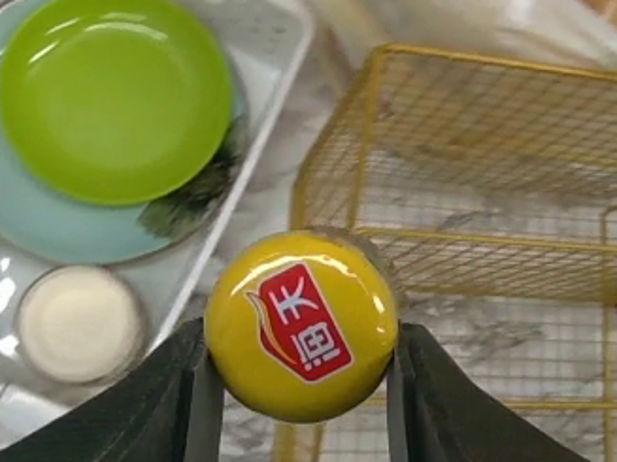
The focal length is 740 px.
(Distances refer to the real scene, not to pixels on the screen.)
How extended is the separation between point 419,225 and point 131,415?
471mm

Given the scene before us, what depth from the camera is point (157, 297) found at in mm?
503

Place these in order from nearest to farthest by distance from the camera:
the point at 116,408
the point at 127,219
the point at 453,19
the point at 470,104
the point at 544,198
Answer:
the point at 116,408
the point at 453,19
the point at 470,104
the point at 127,219
the point at 544,198

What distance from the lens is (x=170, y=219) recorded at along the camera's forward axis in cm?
50.4

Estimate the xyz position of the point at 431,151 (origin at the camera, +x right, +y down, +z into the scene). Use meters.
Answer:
(0.081, -0.052, 0.487)

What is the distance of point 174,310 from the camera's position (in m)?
0.429

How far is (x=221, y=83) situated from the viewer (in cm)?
50.9

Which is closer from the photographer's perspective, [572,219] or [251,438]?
[251,438]

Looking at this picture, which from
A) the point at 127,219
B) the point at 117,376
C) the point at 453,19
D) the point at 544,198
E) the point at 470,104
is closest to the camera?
the point at 453,19

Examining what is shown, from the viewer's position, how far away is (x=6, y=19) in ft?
1.637

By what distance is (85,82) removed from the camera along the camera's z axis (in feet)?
1.663

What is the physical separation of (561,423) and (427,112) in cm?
28.4

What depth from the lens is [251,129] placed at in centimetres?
53.5

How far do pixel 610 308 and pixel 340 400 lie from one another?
1.639ft

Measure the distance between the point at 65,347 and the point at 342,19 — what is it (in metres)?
0.239

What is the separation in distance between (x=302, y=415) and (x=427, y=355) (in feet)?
0.083

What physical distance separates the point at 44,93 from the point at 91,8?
0.219ft

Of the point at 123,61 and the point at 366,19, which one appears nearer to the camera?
the point at 366,19

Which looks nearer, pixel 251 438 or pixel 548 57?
pixel 548 57

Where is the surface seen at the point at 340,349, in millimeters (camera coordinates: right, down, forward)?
(5, 20, 123)

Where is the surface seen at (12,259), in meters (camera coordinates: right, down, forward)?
(-0.194, 0.019, 0.493)

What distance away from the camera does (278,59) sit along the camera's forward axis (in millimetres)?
534

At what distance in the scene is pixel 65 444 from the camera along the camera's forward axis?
0.085m
